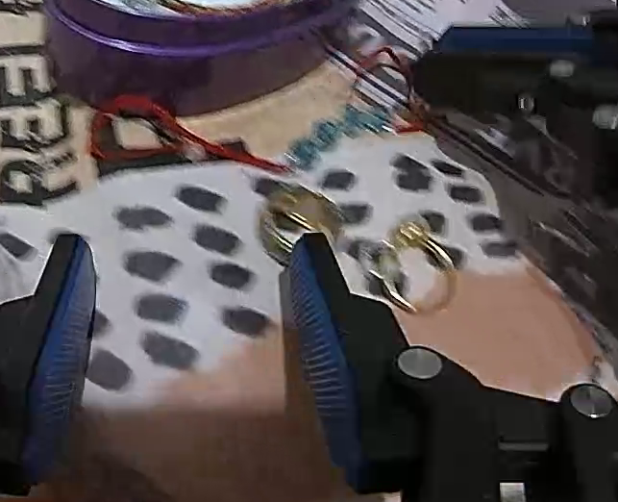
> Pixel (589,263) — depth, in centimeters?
16 cm
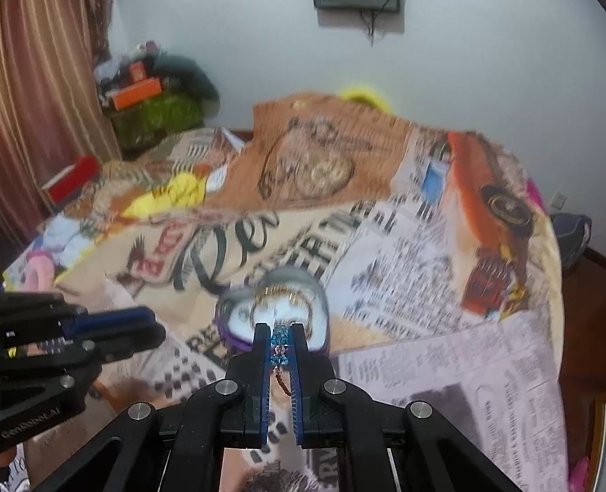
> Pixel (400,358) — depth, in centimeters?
23 cm
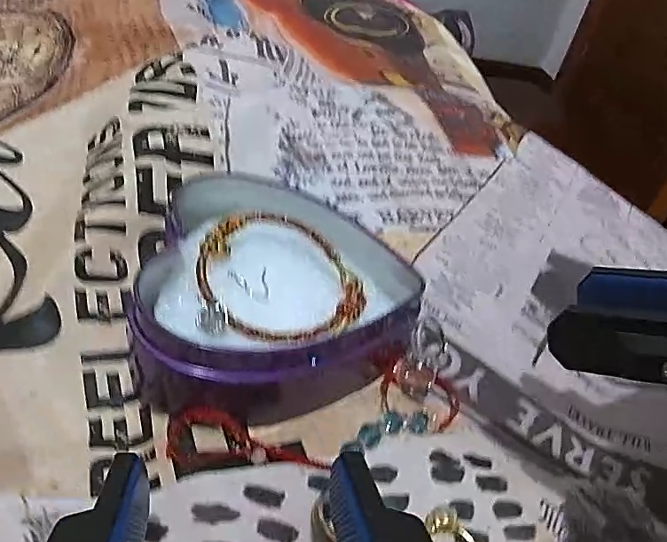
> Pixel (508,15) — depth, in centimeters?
188 cm
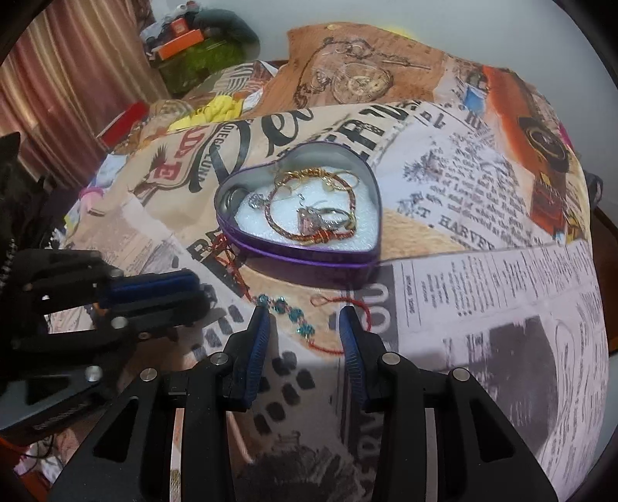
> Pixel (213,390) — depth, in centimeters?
6 cm
